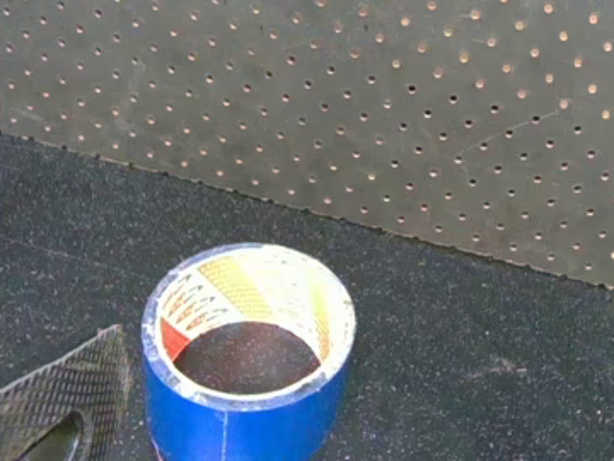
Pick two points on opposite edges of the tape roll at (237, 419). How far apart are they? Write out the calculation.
Physical span ~ 7.9 cm
Opposite edges: (142, 351), (350, 351)
Span in pixels = 350 - 142 = 208 px
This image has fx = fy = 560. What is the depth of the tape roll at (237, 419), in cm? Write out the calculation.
Depth = focal length * physical span / span in pixels = 560 * 7.9 / 208 = 21.3 cm
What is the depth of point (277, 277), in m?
0.27
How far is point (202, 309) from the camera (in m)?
0.27
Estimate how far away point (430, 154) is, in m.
0.35
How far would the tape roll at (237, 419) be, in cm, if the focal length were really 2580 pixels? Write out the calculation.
Depth = focal length * physical span / span in pixels = 2580 * 7.9 / 208 = 98.0 cm
